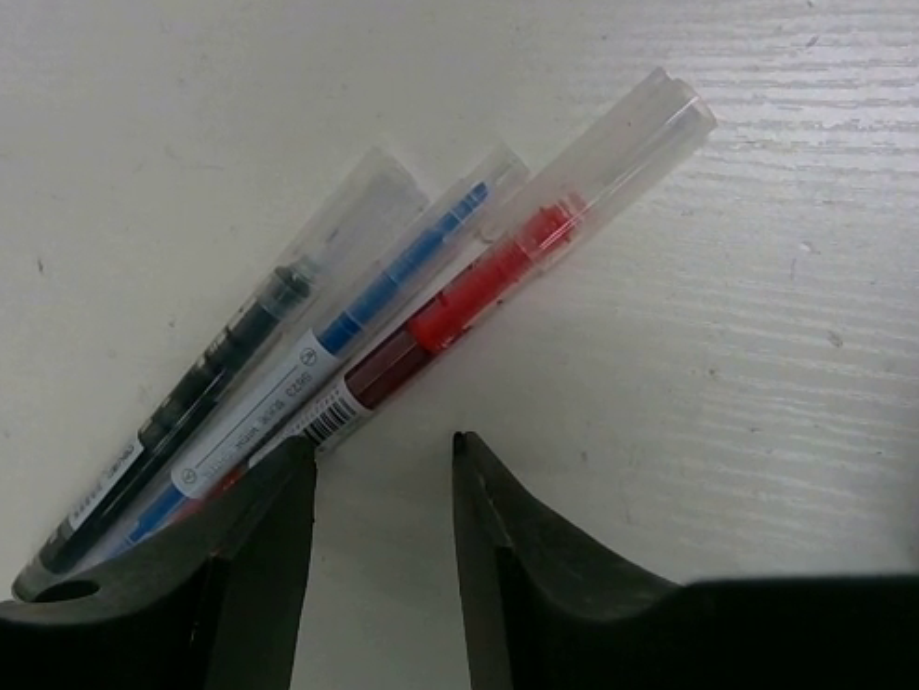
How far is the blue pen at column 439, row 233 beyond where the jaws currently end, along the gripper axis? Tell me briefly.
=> The blue pen at column 439, row 233: 28 millimeters.
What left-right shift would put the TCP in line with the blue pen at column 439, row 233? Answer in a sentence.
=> That's 11 millimeters to the right.
